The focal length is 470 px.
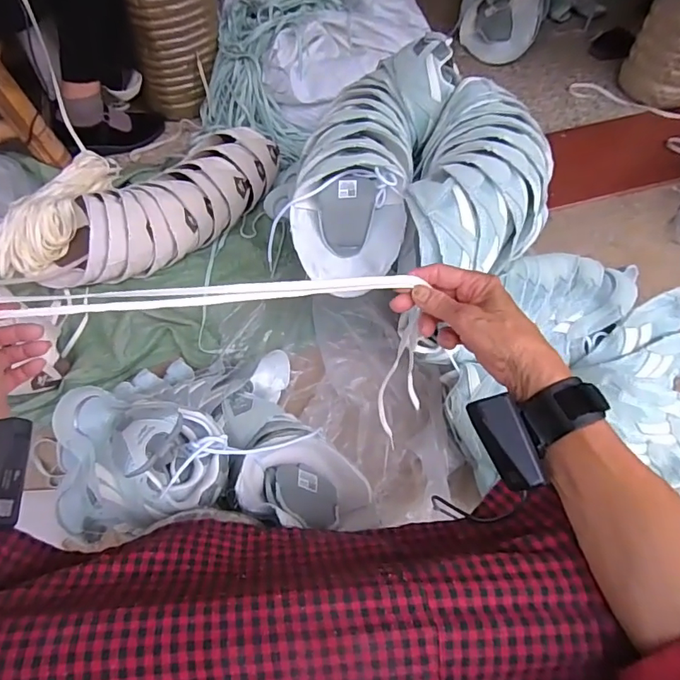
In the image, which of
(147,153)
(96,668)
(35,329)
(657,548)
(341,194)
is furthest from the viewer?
(147,153)

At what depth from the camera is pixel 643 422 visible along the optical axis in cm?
66.0

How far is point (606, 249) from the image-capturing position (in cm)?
92.5

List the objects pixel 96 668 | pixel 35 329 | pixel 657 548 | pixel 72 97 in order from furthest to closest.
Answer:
pixel 72 97, pixel 35 329, pixel 657 548, pixel 96 668

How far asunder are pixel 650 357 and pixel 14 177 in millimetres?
1109

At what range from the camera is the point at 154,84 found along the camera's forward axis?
39.90 inches

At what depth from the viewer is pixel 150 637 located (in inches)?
11.44

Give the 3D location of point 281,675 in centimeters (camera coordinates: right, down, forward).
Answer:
(-3.8, 20.6, 29.5)

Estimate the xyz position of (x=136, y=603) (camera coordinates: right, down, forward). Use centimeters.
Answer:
(-13.8, 17.5, 30.8)

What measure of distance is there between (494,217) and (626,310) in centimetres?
26.8

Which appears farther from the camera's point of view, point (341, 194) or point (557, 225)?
point (557, 225)

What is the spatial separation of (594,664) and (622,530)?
8.8 centimetres

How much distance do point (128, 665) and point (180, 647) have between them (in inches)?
1.24

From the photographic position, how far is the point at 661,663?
0.293 m

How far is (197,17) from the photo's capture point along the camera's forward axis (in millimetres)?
952

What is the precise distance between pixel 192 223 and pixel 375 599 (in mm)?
669

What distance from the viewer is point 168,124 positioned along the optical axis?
107.2 centimetres

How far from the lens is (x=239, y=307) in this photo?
829 millimetres

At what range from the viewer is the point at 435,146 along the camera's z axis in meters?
0.685

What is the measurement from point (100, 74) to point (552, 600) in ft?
4.146

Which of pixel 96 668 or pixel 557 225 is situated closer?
pixel 96 668

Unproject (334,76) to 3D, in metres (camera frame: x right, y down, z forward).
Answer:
(-0.015, -0.544, 0.957)
